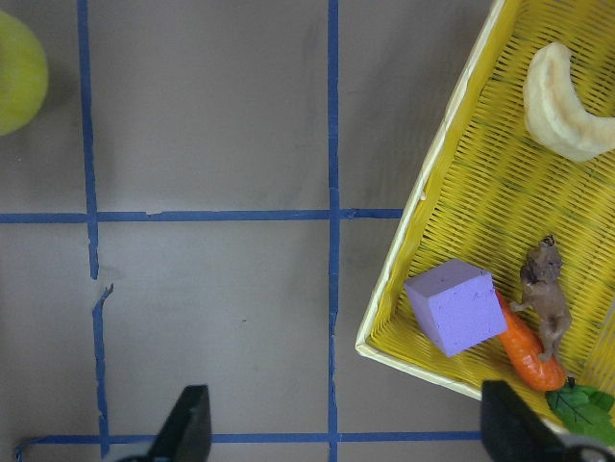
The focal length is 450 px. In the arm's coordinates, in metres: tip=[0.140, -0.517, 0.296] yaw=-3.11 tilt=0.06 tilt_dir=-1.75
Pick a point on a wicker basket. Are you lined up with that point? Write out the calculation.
Wicker basket: at (492, 192)
Going straight down, the gripper lands at: (320, 276)
Error right in the picture ~ 0.172 m
Error up in the picture ~ 0.083 m
Picture right, in the arm's axes = (cos(yaw), sin(yaw)) = (cos(-3.11), sin(-3.11)) = (-1.000, -0.032)
Picture up, in the arm's axes = (-sin(yaw), cos(yaw)) = (0.032, -1.000)
Move = error right * picture right + error up * picture up = 0.172 * (-1.000, -0.032) + 0.083 * (0.032, -1.000) = (-0.169, -0.089) m
Goal = tip + move = (0.140, -0.517) + (-0.169, -0.089) = (-0.029, -0.606) m
Distance to move = sqrt((-0.169)**2 + (-0.089)**2) = 0.191 m
Lined up (within 0.02 m)? 0.191 >= 0.02, so no
